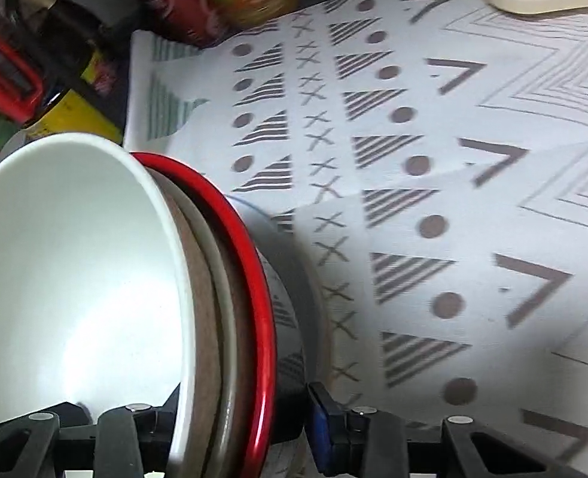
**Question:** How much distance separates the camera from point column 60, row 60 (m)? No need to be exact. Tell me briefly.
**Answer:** Maybe 0.30 m.

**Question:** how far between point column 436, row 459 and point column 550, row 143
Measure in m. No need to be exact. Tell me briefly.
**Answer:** It's about 0.23 m.

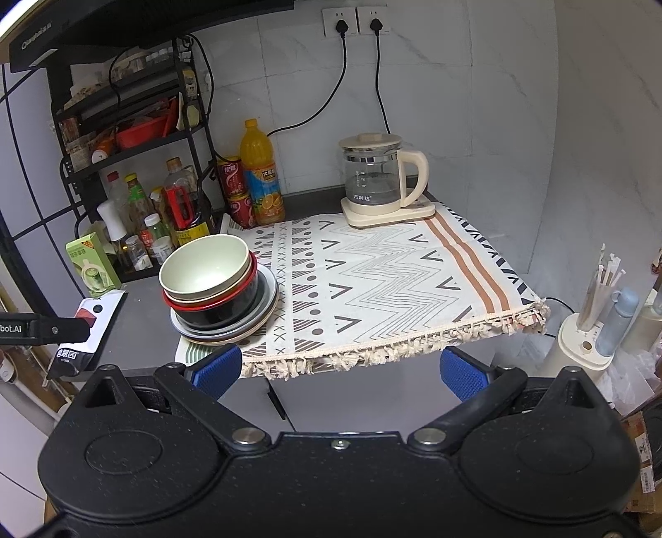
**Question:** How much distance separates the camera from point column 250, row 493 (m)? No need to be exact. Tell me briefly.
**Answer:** Maybe 0.04 m.

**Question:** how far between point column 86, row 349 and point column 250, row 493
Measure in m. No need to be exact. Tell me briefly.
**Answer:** It's about 0.67 m.

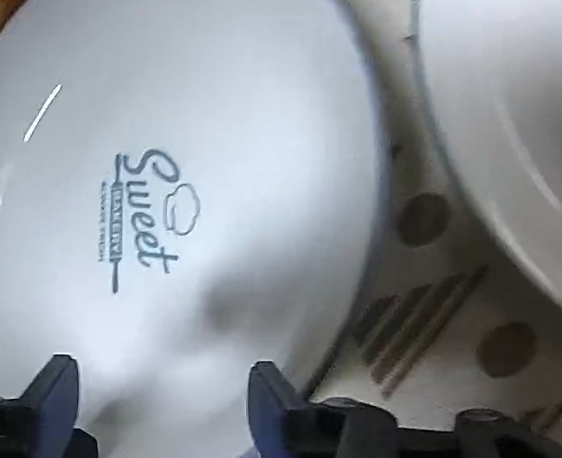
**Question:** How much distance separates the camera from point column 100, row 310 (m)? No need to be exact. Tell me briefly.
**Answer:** Maybe 0.24 m.

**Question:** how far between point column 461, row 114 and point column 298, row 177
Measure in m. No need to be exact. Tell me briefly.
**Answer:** It's about 0.06 m.

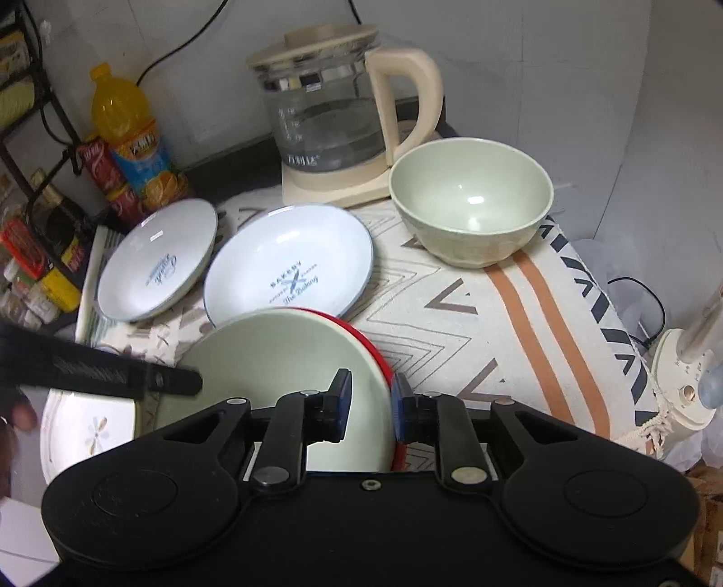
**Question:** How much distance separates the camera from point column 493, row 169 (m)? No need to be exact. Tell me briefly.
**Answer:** Maybe 0.32 m.

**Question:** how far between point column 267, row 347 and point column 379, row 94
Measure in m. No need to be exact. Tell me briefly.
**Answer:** It's about 0.27 m.

